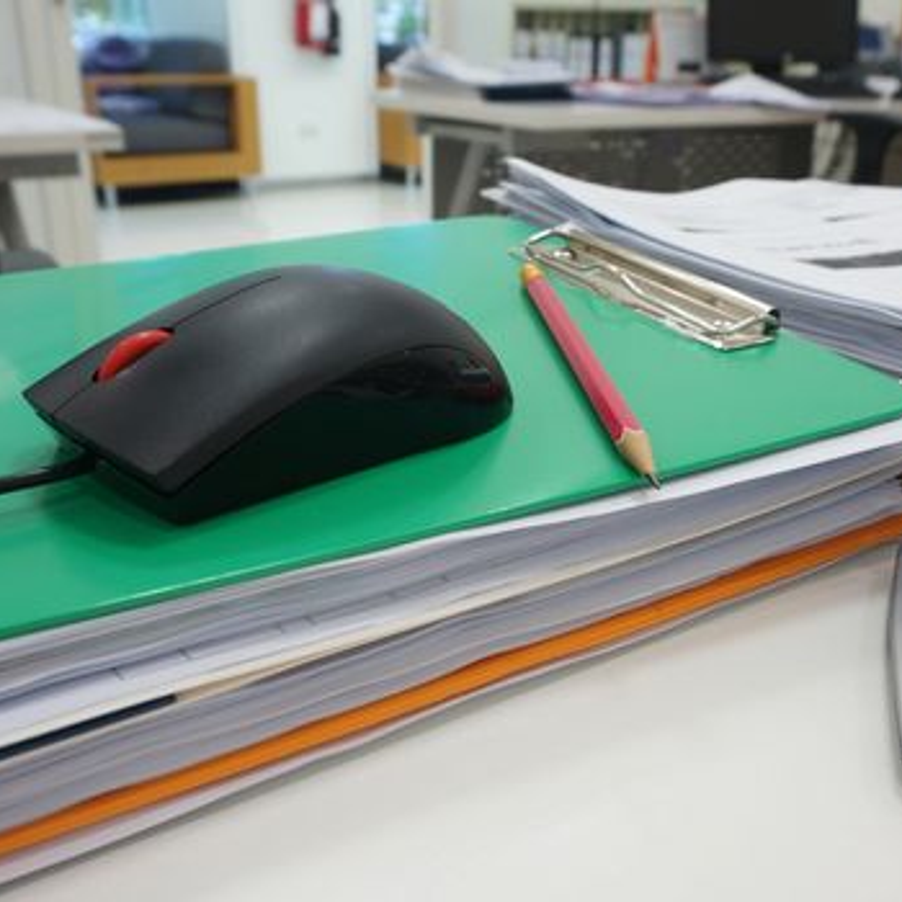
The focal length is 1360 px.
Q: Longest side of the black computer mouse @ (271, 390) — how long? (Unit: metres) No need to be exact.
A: 0.10 metres
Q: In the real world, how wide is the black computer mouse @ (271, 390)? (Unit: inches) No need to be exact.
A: 2 inches
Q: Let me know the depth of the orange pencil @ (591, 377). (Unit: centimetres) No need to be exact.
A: 34 centimetres
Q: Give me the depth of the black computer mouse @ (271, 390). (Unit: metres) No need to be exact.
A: 0.31 metres
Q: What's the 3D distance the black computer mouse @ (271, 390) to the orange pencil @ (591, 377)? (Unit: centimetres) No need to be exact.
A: 8 centimetres
